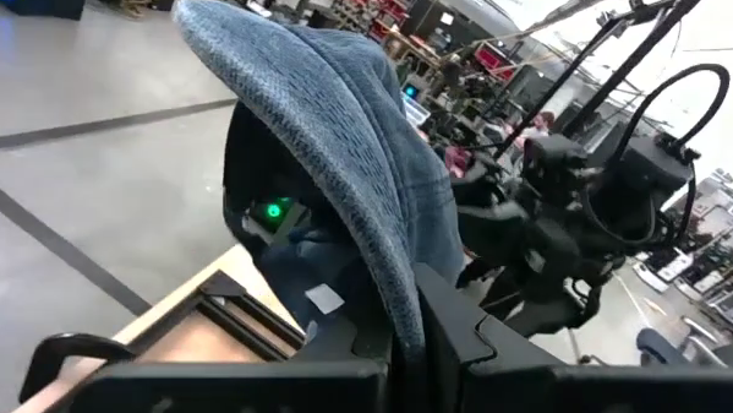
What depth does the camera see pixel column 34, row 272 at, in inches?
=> Around 54.1 in
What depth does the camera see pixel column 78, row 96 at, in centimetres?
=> Around 229.3 cm
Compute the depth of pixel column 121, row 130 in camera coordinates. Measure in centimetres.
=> Around 229.0 cm
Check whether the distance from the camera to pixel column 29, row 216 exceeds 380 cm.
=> No
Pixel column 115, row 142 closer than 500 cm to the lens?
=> Yes
